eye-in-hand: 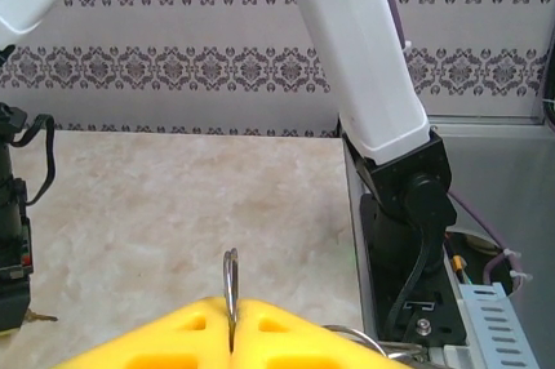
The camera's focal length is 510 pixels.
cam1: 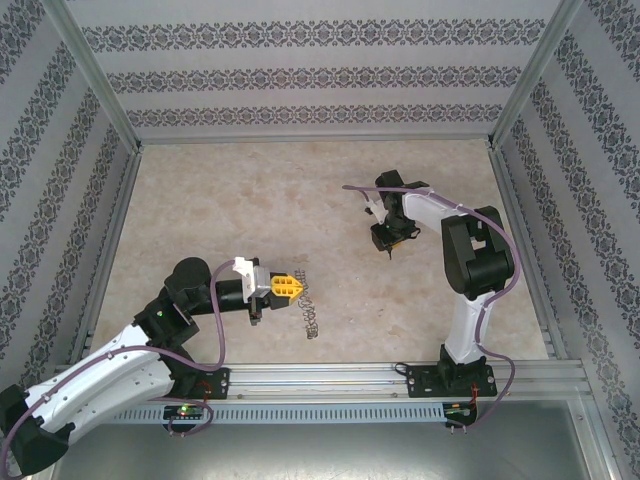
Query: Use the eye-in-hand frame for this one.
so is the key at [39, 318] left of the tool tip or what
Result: Yes
